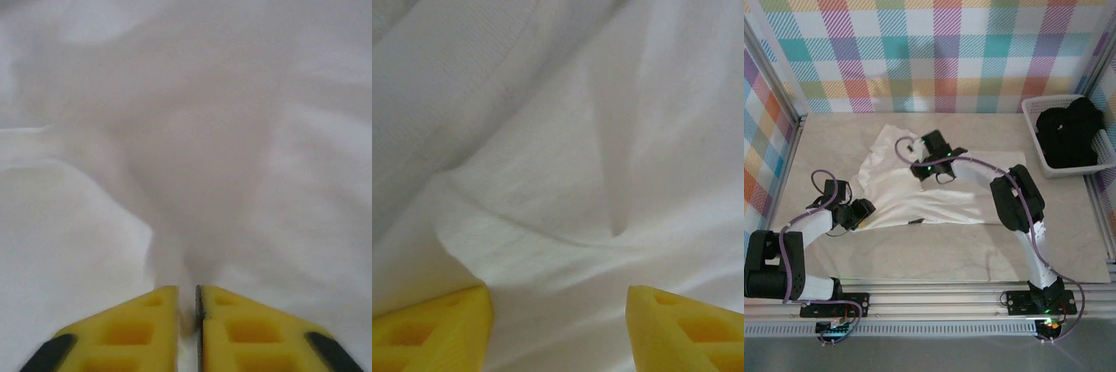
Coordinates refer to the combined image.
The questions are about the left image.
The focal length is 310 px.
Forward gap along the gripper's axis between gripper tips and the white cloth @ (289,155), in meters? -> 0.076 m.
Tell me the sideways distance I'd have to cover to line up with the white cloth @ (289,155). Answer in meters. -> 0.051 m right.
